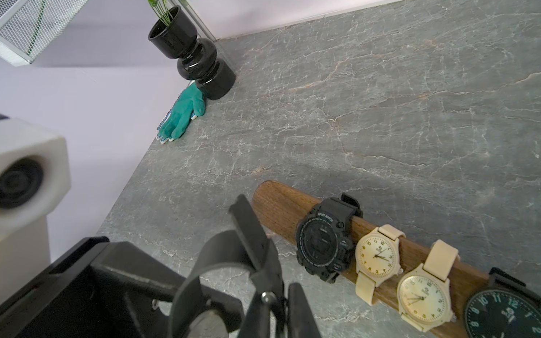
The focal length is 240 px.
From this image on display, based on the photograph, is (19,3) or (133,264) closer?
(133,264)

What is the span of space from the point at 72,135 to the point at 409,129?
70.7 cm

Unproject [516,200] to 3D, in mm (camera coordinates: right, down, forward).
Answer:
(235, 28, 229)

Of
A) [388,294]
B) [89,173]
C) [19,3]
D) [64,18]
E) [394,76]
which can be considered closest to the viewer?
[388,294]

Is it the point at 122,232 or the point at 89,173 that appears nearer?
the point at 122,232

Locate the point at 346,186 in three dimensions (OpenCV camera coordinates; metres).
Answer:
(0.102, 0.022, 0.324)

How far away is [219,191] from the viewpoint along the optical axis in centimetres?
44.9

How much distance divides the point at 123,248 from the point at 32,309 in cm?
3.7

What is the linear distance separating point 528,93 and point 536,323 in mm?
246

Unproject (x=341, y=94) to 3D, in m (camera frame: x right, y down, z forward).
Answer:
(0.118, -0.115, 0.400)

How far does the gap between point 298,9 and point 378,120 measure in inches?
14.46

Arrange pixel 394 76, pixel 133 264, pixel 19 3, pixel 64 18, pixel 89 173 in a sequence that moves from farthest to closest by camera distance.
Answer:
pixel 89 173 → pixel 64 18 → pixel 19 3 → pixel 394 76 → pixel 133 264

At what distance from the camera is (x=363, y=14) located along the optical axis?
46.3 centimetres

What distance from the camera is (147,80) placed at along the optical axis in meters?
0.692

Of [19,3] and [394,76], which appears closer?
[394,76]

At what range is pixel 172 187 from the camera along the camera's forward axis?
0.529 m

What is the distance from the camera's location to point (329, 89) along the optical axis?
42.1cm

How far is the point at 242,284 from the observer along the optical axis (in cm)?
34.2

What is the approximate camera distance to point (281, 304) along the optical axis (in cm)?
8.4

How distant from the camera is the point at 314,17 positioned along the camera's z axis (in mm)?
543

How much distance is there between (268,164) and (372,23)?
1.016 feet

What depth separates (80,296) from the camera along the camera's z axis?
109 millimetres

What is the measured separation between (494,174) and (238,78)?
50.9 cm
